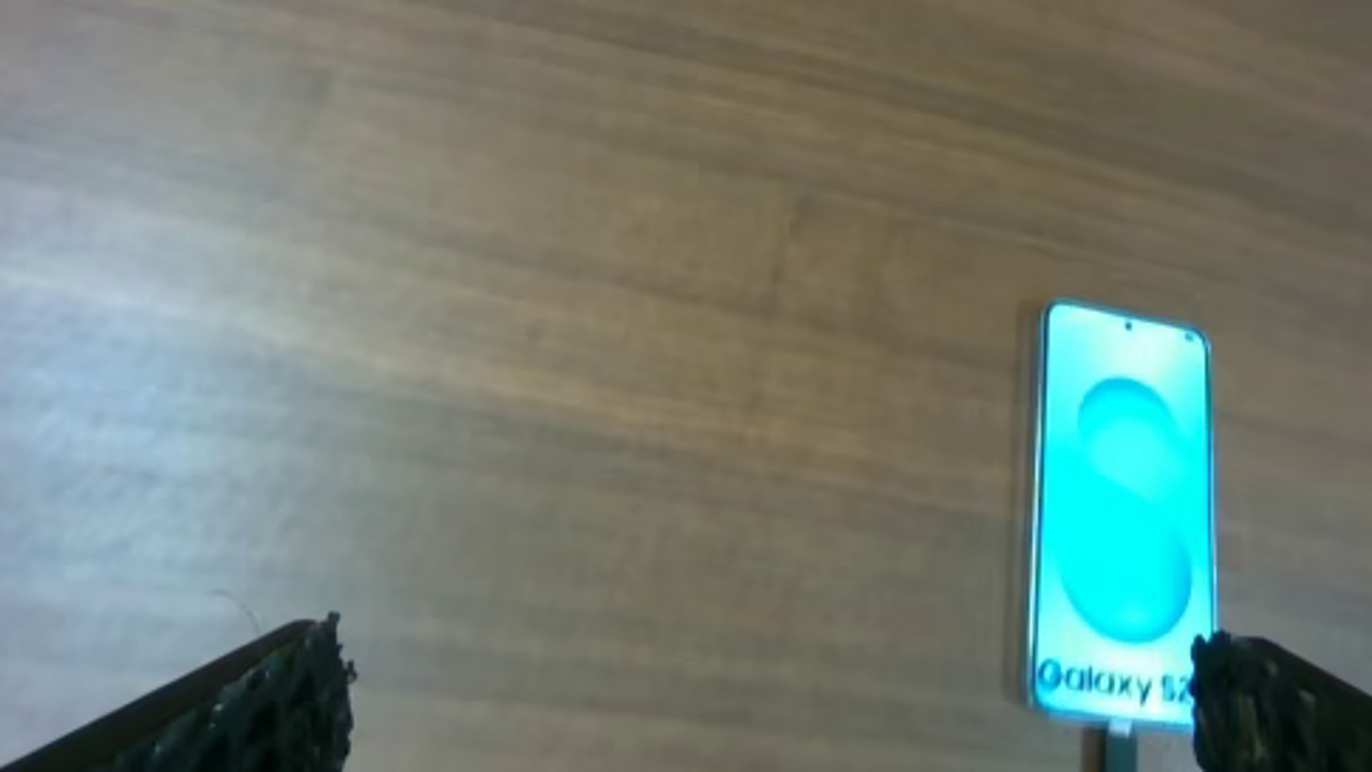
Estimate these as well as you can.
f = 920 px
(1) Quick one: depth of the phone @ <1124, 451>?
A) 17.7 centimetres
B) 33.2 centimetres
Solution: B
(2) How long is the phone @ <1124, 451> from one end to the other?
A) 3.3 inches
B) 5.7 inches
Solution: B
